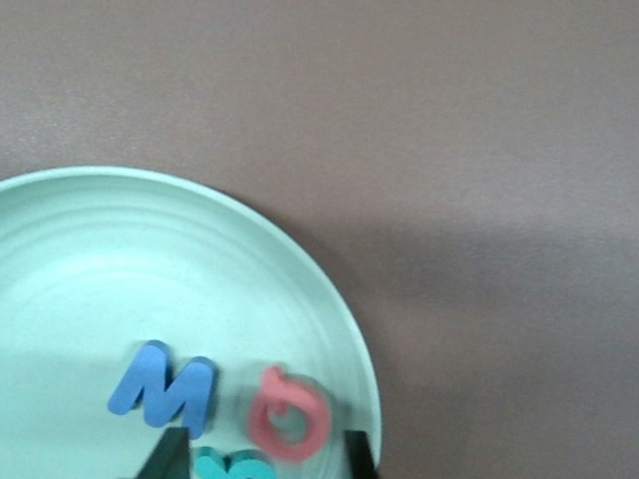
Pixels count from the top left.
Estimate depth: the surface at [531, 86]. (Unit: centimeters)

21.8 centimeters

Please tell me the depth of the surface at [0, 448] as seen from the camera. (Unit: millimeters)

200 millimeters

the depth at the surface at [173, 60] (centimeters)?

20.2 centimeters

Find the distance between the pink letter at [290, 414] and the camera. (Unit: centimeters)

20.9 centimeters

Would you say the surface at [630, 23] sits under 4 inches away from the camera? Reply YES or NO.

NO

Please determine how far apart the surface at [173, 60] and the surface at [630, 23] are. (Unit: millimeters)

184 millimeters

